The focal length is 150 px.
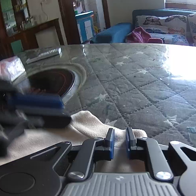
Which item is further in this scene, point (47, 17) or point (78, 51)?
point (47, 17)

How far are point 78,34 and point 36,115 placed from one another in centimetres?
268.7

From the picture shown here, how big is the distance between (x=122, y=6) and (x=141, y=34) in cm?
64.4

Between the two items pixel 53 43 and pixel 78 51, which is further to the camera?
pixel 53 43

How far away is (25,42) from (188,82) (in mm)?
2122

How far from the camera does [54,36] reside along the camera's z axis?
7.850ft

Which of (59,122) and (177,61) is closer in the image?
(59,122)

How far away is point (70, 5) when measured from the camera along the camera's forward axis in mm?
2131

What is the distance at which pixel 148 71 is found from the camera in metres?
0.304

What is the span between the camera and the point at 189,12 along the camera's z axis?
1.238 metres

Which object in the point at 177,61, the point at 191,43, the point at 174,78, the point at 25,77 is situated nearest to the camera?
the point at 174,78

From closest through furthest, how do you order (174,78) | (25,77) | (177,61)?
(174,78) < (177,61) < (25,77)

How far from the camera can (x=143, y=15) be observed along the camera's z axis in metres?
1.520

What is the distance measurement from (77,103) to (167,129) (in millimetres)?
155

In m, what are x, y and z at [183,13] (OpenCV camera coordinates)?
(0.945, -0.982, 1.273)

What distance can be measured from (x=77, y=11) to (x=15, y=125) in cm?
376.2

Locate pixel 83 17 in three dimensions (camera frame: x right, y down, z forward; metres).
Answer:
(-0.363, -1.722, 2.853)

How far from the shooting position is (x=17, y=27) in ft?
9.205

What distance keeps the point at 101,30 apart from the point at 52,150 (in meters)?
4.415

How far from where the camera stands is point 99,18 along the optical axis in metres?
3.883

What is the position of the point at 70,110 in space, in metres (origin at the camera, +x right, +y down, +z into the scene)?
(-0.046, 0.021, 0.248)

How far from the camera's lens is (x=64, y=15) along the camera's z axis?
7.006 feet

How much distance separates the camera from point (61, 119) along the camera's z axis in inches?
4.98
